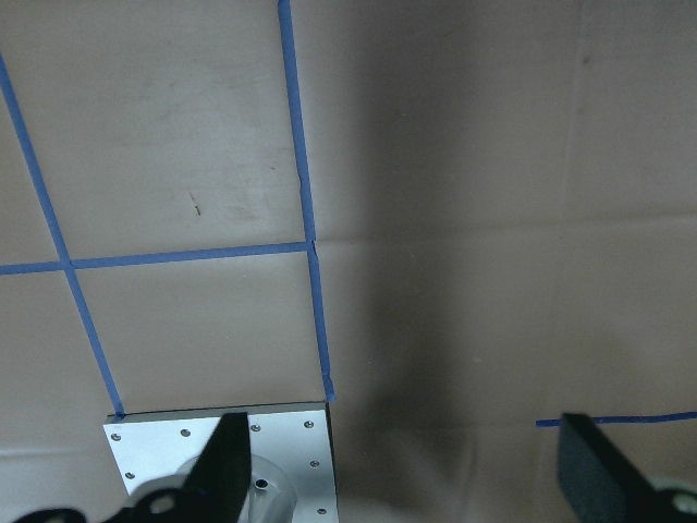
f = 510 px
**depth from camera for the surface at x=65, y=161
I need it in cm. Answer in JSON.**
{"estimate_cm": 45.7}

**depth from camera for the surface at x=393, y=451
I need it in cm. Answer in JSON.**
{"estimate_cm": 61.2}

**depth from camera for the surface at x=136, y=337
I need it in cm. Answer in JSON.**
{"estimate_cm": 54.3}

